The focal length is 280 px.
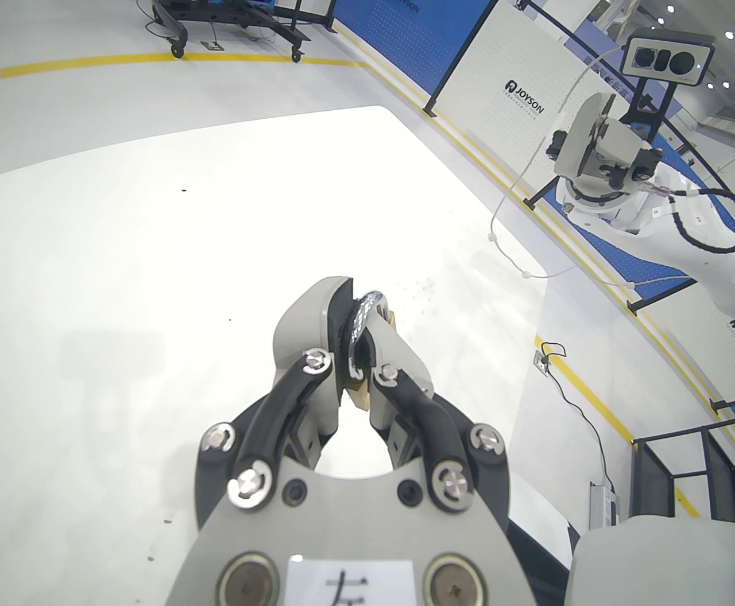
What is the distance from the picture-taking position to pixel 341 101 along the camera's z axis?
2.100 m

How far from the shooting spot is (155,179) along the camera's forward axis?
292mm

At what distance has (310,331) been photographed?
4.08 inches

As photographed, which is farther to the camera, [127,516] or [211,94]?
[211,94]

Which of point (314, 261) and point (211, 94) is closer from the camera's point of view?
point (314, 261)

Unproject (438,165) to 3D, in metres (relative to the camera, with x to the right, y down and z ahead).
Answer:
(0.194, -0.326, 0.644)

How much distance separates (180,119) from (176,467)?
169.8cm

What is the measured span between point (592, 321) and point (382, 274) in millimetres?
2554

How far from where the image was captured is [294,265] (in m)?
0.325

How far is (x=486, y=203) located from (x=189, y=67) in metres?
2.327

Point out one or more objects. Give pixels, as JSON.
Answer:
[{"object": "silver shackle", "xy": [367, 305]}]

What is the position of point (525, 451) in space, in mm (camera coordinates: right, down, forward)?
(769, 681, 1217)

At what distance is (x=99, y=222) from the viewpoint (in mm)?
245

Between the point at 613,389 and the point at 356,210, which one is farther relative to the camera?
the point at 613,389

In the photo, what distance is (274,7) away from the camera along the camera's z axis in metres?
2.152

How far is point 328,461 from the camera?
245mm

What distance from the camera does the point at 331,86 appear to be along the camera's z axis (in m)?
2.156

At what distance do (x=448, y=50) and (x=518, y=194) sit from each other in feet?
5.000
